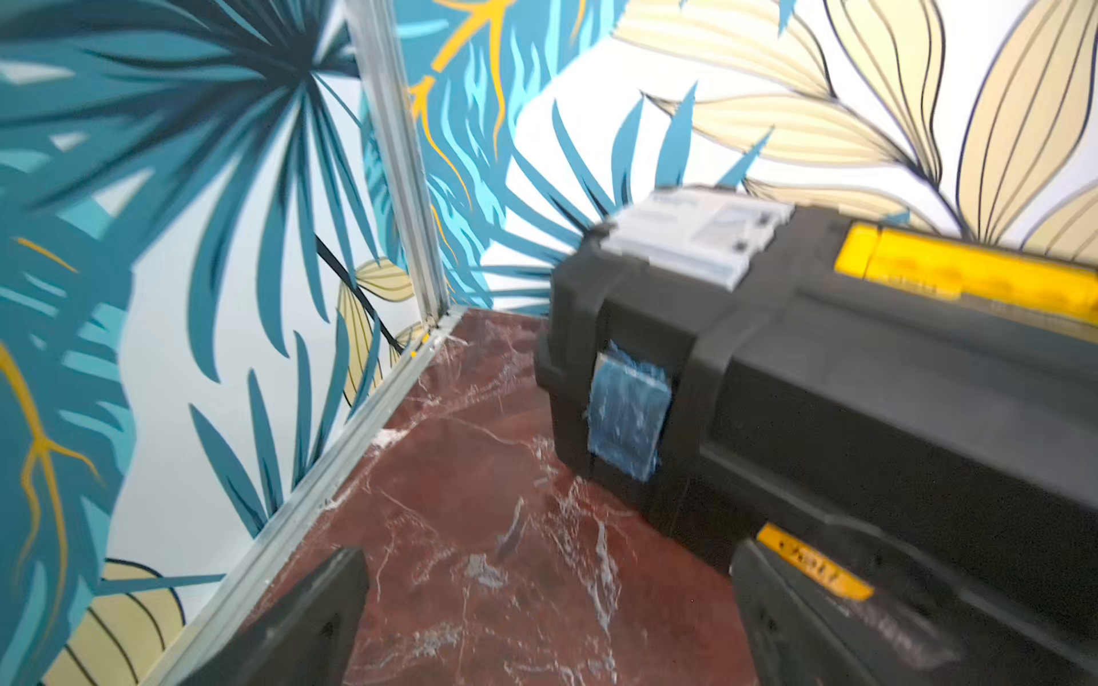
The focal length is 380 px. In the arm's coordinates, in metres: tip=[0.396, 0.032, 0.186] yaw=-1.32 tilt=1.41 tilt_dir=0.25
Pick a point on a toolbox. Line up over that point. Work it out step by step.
Toolbox: at (861, 385)
Where the gripper would land: below the image
Gap right in the image ≈ 0.126 m
Gap up in the image ≈ 0.068 m
Image right, in the arm's axes = (cos(yaw), sin(yaw)) = (cos(-1.32), sin(-1.32)) = (0.248, -0.969)
Image up, in the arm's axes = (-sin(yaw), cos(yaw)) = (0.969, 0.248)
Move = gap right × image right + gap up × image up = 0.126 × (0.248, -0.969) + 0.068 × (0.969, 0.248) = (0.097, -0.105) m
New position = tip + move = (0.396, 0.032) + (0.097, -0.105) = (0.493, -0.073) m
Length of the move = √(0.097² + (-0.105)²) = 0.143 m
Already lined up (within 0.02 m)? 0.143 ≥ 0.02, so no
